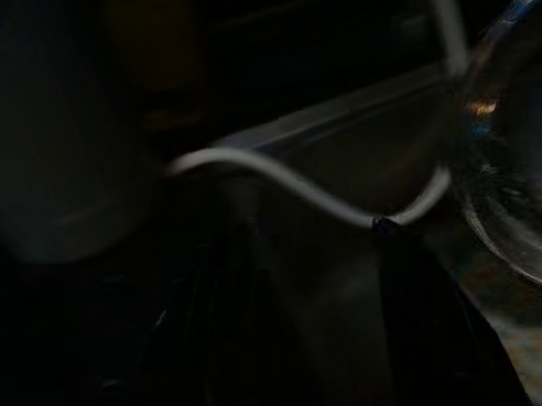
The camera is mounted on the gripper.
**Question:** How do the white hose at [290, 183] and pixel [67, 29] compare, which is closer to the camera?
**Answer:** pixel [67, 29]

**Question:** From the camera, how far is pixel [334, 214]? (in m)
**Answer:** 0.399m

**Question:** Give me the difference in range between pixel [134, 188] and pixel [7, 145], the first being farther. (in m)
**Answer:** 0.053m

